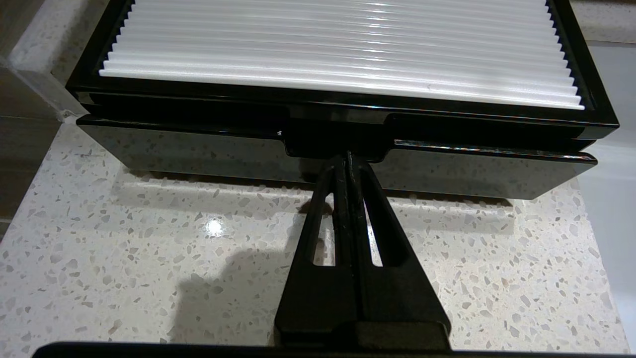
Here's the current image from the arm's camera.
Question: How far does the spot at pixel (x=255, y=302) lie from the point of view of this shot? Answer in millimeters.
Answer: 155 millimetres

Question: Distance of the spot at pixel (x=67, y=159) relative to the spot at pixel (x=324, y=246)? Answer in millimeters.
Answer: 155 millimetres

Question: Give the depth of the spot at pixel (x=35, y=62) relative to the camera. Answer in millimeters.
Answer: 160 millimetres

